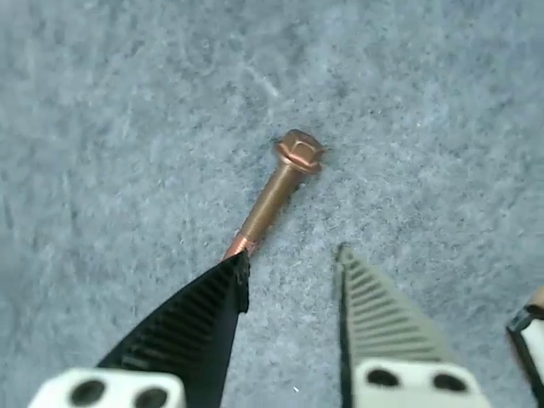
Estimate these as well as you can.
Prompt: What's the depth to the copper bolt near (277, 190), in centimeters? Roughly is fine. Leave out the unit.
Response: 16

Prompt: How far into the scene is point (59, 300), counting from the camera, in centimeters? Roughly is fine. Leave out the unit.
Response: 18

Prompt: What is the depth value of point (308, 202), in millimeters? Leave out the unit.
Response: 166

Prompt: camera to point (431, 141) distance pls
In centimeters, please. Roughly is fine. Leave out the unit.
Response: 16

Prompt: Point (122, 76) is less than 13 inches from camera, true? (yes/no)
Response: yes

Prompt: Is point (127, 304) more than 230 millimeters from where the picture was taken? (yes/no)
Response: no

